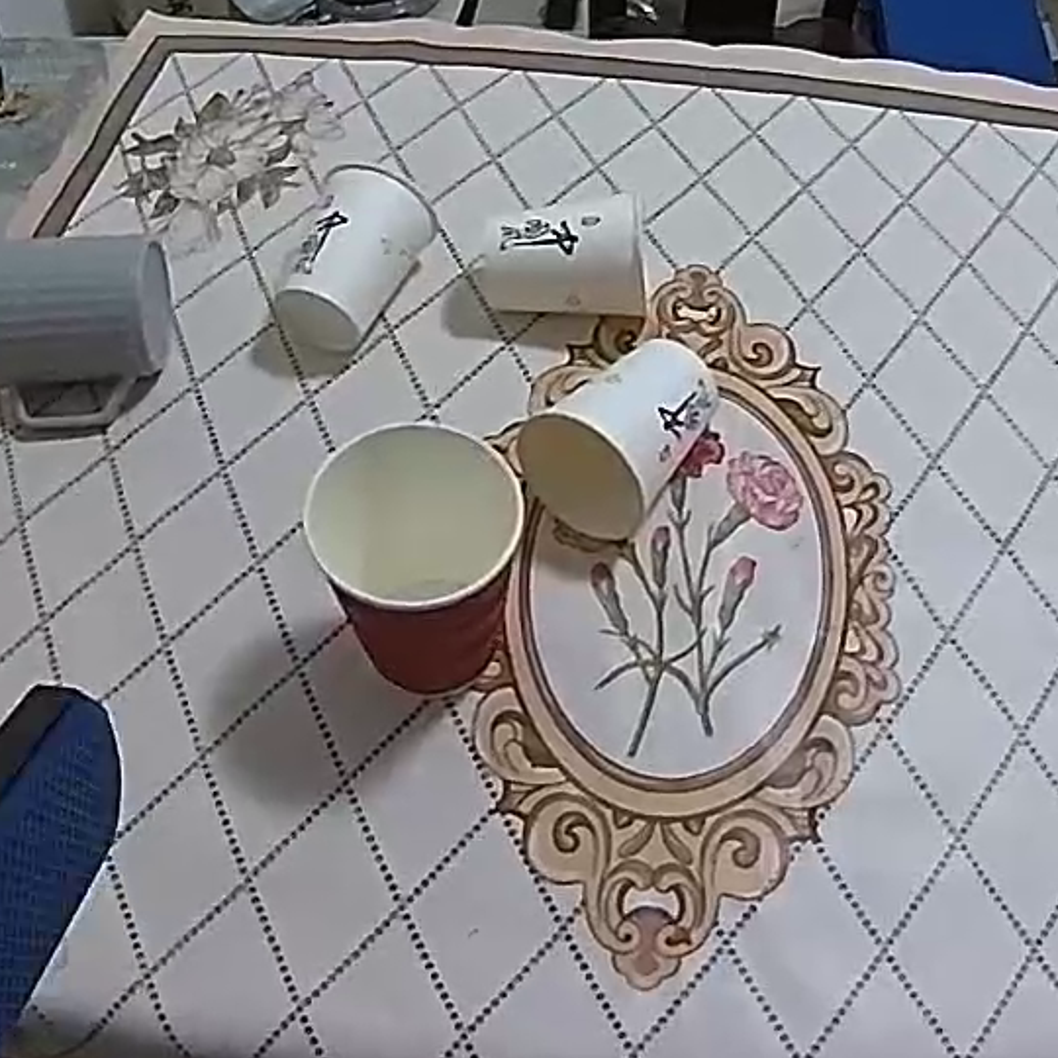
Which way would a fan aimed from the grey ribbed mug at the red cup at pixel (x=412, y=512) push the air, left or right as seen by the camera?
right
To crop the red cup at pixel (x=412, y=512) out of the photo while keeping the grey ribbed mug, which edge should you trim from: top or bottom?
bottom
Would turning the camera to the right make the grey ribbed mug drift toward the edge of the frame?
yes
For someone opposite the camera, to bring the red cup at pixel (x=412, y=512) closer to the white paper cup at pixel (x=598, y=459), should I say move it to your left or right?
left
